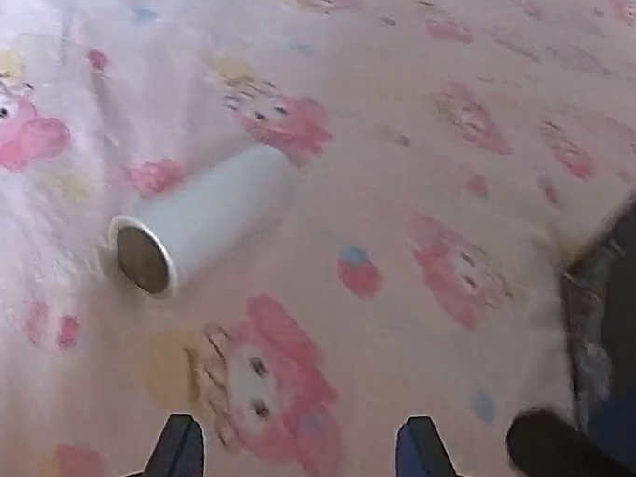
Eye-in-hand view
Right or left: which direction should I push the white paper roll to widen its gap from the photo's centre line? left
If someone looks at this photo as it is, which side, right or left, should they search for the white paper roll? left
